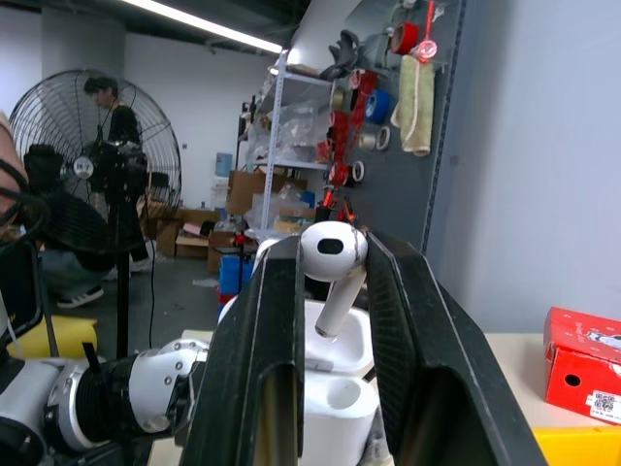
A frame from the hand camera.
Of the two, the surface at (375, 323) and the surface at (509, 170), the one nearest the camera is the surface at (375, 323).
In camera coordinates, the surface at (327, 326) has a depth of 15.5 centimeters.
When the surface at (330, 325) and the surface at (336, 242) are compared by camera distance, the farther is the surface at (330, 325).
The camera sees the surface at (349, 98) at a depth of 122.2 centimeters.
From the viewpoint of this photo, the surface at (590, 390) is 51.8 centimeters away.
